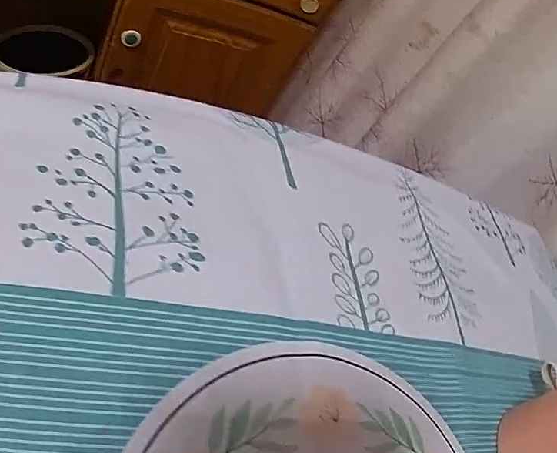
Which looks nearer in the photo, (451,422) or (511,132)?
(451,422)

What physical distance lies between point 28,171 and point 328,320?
165 millimetres

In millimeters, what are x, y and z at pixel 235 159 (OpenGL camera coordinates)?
(-24, 40, -276)

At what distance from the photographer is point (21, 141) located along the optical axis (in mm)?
214

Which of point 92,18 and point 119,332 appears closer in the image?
point 119,332

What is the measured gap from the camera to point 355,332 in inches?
9.39

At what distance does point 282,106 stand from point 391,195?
24.87 inches

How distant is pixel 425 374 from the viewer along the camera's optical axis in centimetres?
24.7

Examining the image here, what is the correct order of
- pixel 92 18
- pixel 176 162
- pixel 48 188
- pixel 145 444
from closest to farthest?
pixel 145 444 → pixel 48 188 → pixel 176 162 → pixel 92 18

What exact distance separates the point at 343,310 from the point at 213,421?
0.098 metres

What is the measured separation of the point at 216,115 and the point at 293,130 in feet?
0.186

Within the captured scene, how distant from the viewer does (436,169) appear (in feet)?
2.112

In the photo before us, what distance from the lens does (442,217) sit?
14.02 inches

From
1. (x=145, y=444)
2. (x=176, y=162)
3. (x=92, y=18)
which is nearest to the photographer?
(x=145, y=444)

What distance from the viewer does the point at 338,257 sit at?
0.266 metres

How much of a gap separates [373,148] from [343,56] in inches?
8.30

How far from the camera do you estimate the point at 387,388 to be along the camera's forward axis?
0.226 m

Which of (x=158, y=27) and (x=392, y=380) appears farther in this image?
(x=158, y=27)

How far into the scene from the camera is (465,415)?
24.4cm

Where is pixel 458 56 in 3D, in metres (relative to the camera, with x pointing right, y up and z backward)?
(0.221, 0.221, -0.534)

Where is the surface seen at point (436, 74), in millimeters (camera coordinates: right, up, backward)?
(200, 202, -562)

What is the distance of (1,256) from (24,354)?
46 mm

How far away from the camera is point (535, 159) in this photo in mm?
512
